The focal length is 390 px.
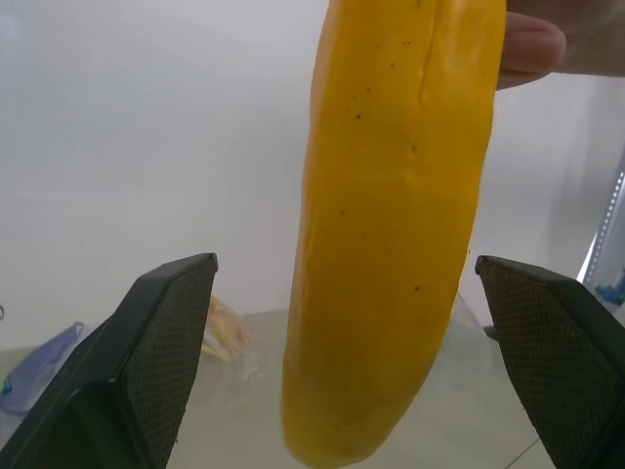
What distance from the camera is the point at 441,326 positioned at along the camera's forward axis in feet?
0.263

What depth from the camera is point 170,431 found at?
0.072 metres

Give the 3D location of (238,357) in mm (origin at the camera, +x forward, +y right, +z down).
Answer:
(483, -92, 152)

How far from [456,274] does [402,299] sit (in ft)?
0.043

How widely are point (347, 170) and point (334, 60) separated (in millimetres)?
20

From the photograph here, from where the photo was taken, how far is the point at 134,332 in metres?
0.063

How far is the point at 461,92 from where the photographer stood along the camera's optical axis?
6.8 cm

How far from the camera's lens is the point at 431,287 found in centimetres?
7.3

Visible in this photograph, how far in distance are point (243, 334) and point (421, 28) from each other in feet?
1.619

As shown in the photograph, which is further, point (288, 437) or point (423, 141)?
point (288, 437)

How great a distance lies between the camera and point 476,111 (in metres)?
0.070

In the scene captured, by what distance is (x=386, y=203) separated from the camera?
6.7 cm

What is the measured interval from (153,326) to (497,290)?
0.073m

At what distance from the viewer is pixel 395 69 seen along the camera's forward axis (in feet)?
0.218

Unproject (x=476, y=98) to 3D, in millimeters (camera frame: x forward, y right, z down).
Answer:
(69, 29, -24)

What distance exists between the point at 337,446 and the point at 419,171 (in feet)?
0.206

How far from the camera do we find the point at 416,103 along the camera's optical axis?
0.066 metres

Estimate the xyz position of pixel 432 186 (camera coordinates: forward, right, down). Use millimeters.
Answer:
(69, 21, -9)

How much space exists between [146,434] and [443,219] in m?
0.062

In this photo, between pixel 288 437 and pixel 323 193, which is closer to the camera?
pixel 323 193
